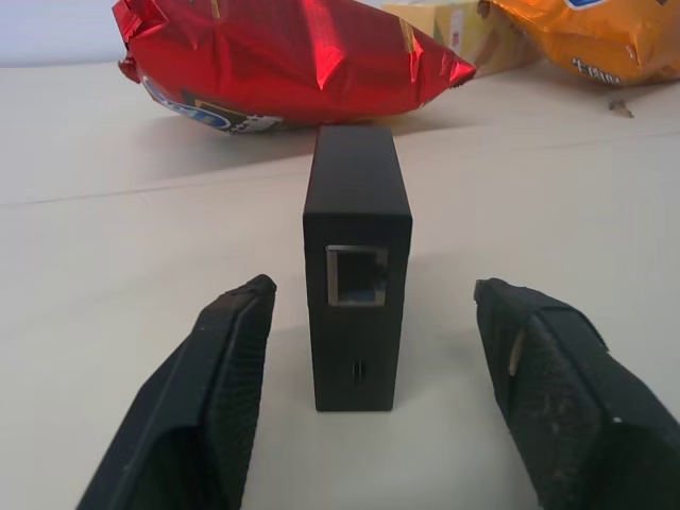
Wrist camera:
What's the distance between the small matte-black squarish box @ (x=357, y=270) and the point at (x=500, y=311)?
Around 3.0 centimeters
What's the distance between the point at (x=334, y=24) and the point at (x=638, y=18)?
Around 19.7 centimeters
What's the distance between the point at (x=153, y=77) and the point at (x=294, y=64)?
Around 7.2 centimeters
